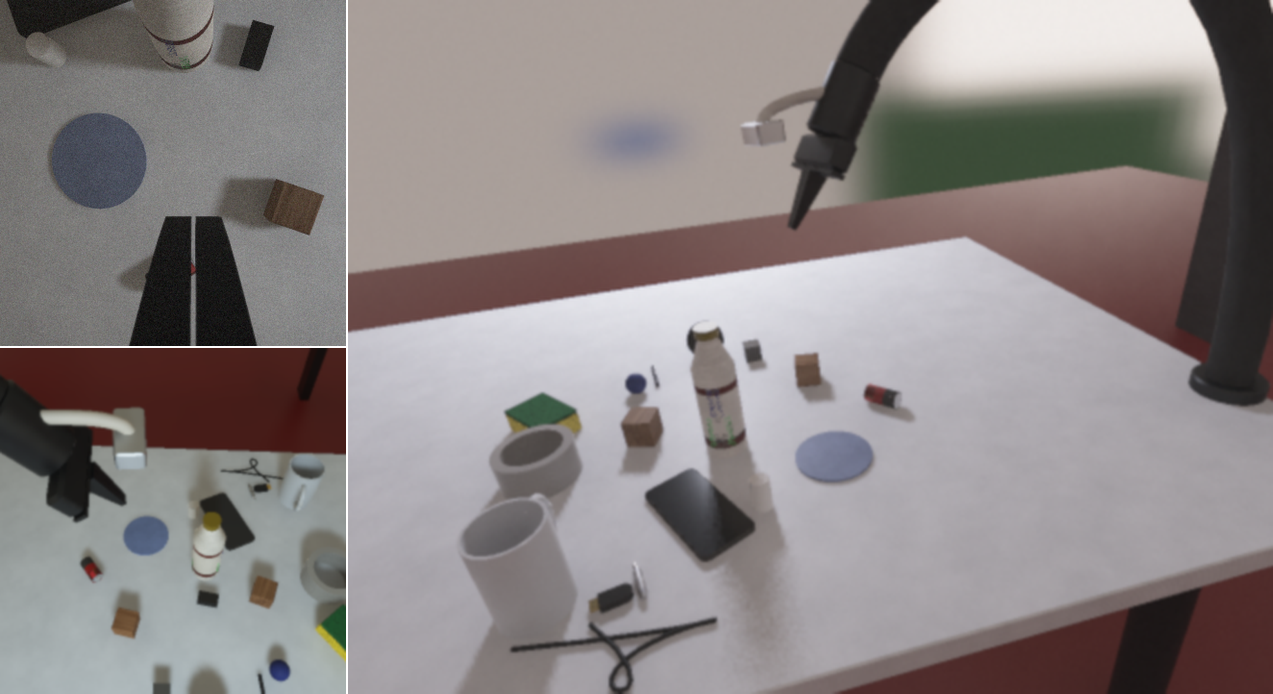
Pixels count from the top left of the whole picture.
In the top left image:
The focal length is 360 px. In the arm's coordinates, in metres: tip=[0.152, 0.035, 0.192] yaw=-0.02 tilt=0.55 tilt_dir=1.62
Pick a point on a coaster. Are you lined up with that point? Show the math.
Coaster: pixel (99, 161)
Going straight down, the gripper lands at: (205, 171)
Offset right in the image ~ -0.109 m
Offset up in the image ~ 0.011 m
Image right, in the arm's axes = (cos(yaw), sin(yaw)) = (cos(-0.02), sin(-0.02)) = (1.000, -0.020)
Image up, in the arm's axes = (-sin(yaw), cos(yaw)) = (0.020, 1.000)
Move = offset right * image right + offset up * image up = -0.109 * (1.000, -0.020) + 0.011 * (0.020, 1.000) = (-0.109, 0.013) m
Goal = tip + move = (0.152, 0.035) + (-0.109, 0.013) = (0.043, 0.048) m
Distance to move = sqrt((-0.109)**2 + 0.013**2) = 0.110 m
Lined up (within 0.02 m)? 0.110 >= 0.02, so no
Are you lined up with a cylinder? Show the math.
Cylinder: pixel (45, 49)
Going straight down, the gripper lands at: (205, 171)
Offset right in the image ~ -0.148 m
Offset up in the image ~ 0.116 m
Image right, in the arm's axes = (cos(yaw), sin(yaw)) = (cos(-0.02), sin(-0.02)) = (1.000, -0.020)
Image up, in the arm's axes = (-sin(yaw), cos(yaw)) = (0.020, 1.000)
Move = offset right * image right + offset up * image up = -0.148 * (1.000, -0.020) + 0.116 * (0.020, 1.000) = (-0.146, 0.119) m
Goal = tip + move = (0.152, 0.035) + (-0.146, 0.119) = (0.006, 0.154) m
Distance to move = sqrt((-0.146)**2 + 0.119**2) = 0.188 m
Lined up (within 0.02 m)? 0.188 >= 0.02, so no
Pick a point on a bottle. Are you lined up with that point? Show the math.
Bottle: pixel (179, 31)
Going straight down, the gripper lands at: (205, 171)
Offset right in the image ~ -0.016 m
Offset up in the image ~ 0.103 m
Image right, in the arm's axes = (cos(yaw), sin(yaw)) = (cos(-0.02), sin(-0.02)) = (1.000, -0.020)
Image up, in the arm's axes = (-sin(yaw), cos(yaw)) = (0.020, 1.000)
Move = offset right * image right + offset up * image up = -0.016 * (1.000, -0.020) + 0.103 * (0.020, 1.000) = (-0.014, 0.103) m
Goal = tip + move = (0.152, 0.035) + (-0.014, 0.103) = (0.138, 0.138) m
Distance to move = sqrt((-0.014)**2 + 0.103**2) = 0.104 m
Lined up (within 0.02 m)? 0.104 >= 0.02, so no
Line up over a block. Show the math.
Block: pixel (293, 206)
Going straight down, the gripper lands at: (205, 171)
Offset right in the image ~ 0.083 m
Offset up in the image ~ -0.029 m
Image right, in the arm's axes = (cos(yaw), sin(yaw)) = (cos(-0.02), sin(-0.02)) = (1.000, -0.020)
Image up, in the arm's axes = (-sin(yaw), cos(yaw)) = (0.020, 1.000)
Move = offset right * image right + offset up * image up = 0.083 * (1.000, -0.020) + (-0.029) * (0.020, 1.000) = (0.082, -0.031) m
Goal = tip + move = (0.152, 0.035) + (0.082, -0.031) = (0.234, 0.004) m
Distance to move = sqrt(0.082**2 + (-0.031)**2) = 0.088 m
Lined up already (within 0.02 m)? 0.088 >= 0.02, so no
